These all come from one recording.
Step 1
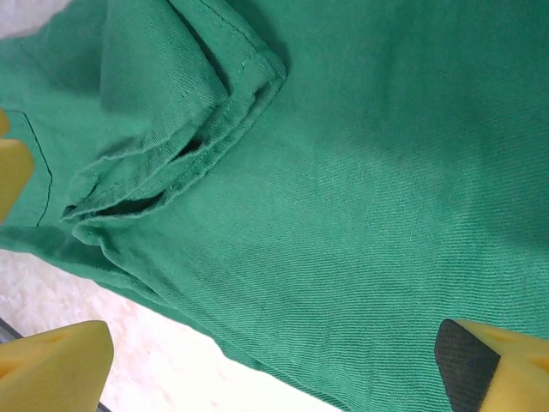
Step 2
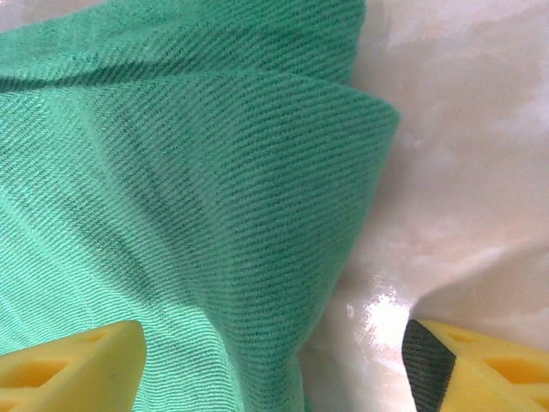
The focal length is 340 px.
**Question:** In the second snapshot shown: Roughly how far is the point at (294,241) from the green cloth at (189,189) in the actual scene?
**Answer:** I get 3.4 cm.

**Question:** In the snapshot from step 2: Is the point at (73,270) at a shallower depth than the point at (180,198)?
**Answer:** nope

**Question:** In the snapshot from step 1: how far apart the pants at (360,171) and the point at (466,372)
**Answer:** Estimated: 9.2 cm.

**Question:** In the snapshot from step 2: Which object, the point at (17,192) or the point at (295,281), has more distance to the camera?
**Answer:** the point at (17,192)

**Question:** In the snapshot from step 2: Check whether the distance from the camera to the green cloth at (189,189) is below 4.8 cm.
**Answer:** nope

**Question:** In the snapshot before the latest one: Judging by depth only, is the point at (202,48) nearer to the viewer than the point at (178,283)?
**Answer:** yep

